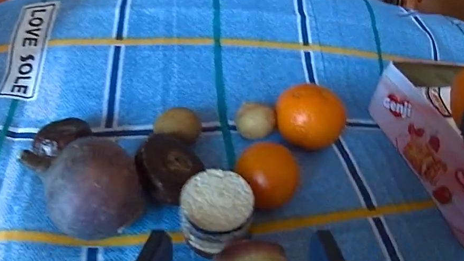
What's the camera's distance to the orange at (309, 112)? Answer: 19.4cm
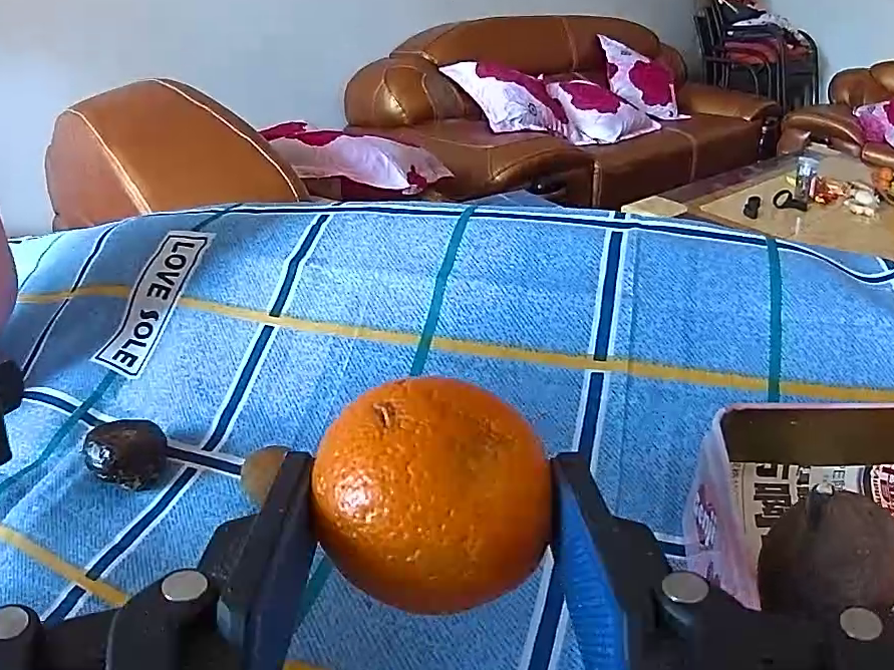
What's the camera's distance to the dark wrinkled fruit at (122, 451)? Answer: 22.4cm
